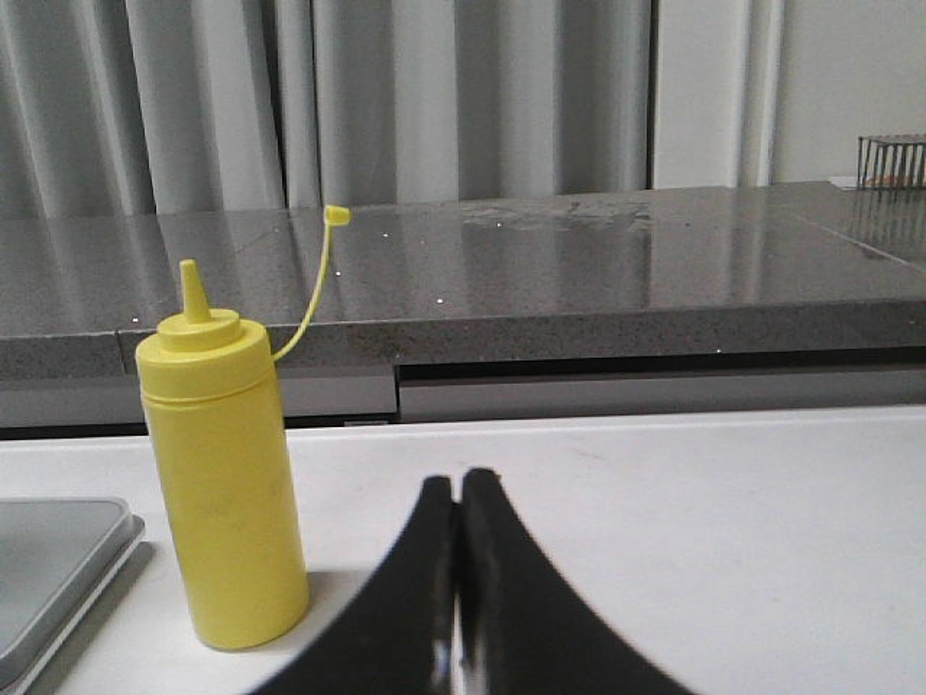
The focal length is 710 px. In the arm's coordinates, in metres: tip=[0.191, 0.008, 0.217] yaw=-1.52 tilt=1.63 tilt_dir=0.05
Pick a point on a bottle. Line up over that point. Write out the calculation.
Bottle: at (207, 372)
Spot straight below the gripper: below the picture
Error right in the picture ≈ -0.123 m
Error up in the picture ≈ 0.203 m
Picture right, in the arm's axes = (cos(yaw), sin(yaw)) = (cos(-1.52), sin(-1.52)) = (0.051, -0.999)
Picture up, in the arm's axes = (-sin(yaw), cos(yaw)) = (0.999, 0.051)
Move = error right × picture right + error up × picture up = -0.123 × (0.051, -0.999) + 0.203 × (0.999, 0.051) = (0.197, 0.133) m
Goal = tip + move = (0.191, 0.008) + (0.197, 0.133) = (0.388, 0.141) m
Length of the move = √(0.197² + 0.133²) = 0.238 m
Lined up to begin with (within 0.02 m)? 0.238 ≥ 0.02, so no
